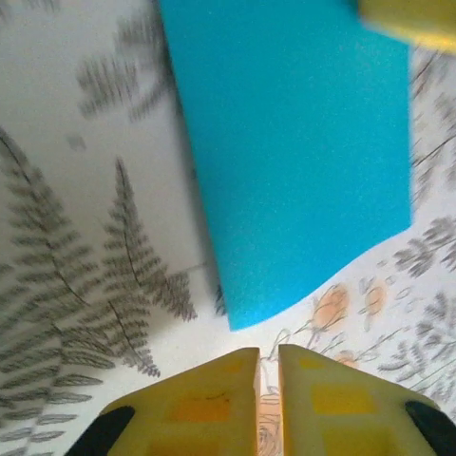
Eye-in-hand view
from the fingertips, is the turquoise paper at (294, 92) under 4 centimetres away
Write 1 for yes and 0 for no.
Answer: 0
